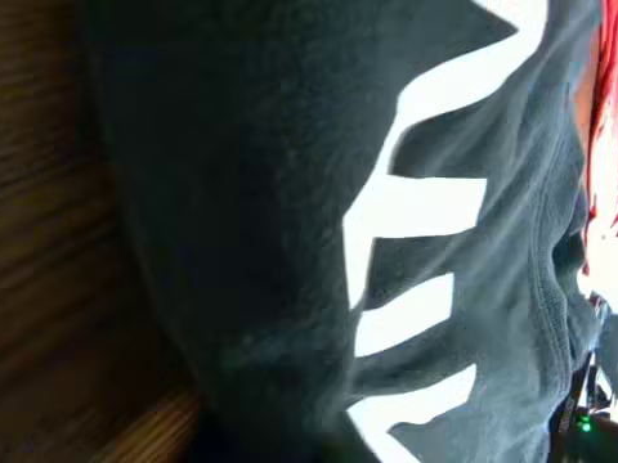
Query: Find the real distance, not the image one, between the spot at [17, 165] and the spot at [39, 251]. Use mm.
Result: 17mm.
Query: How far back from the lens is the spot at [27, 216]? Use mm.
Result: 75mm.
Query: Tell me how far into the scene the spot at [36, 207] sits, measured from the camera. Use mm.
Result: 76mm.
Query: Check which of the spot at [177, 383] and the spot at [30, 142] is farther from the camera.
Result: The spot at [177, 383].
Query: Compute the depth of the spot at [17, 165] in camera coordinates. Use mm.
Result: 74mm.
Query: Depth reading at the spot at [39, 251]? Use mm.
Result: 77mm.
Query: Is the spot at [137, 436] in excess of 70mm from the lens?
Result: Yes.
Query: Straight-line distance, the spot at [27, 216] to the spot at [36, 207]? Use mm.
Result: 2mm.
